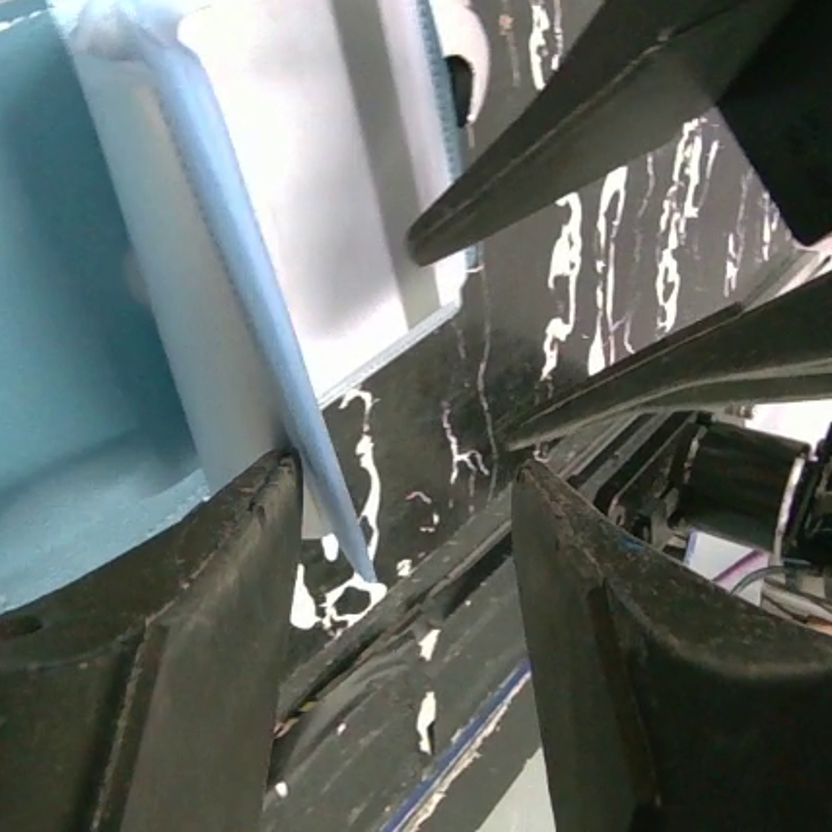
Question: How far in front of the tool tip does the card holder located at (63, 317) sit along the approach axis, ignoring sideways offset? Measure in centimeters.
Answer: 2

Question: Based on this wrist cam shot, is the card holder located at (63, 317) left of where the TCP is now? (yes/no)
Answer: Yes.

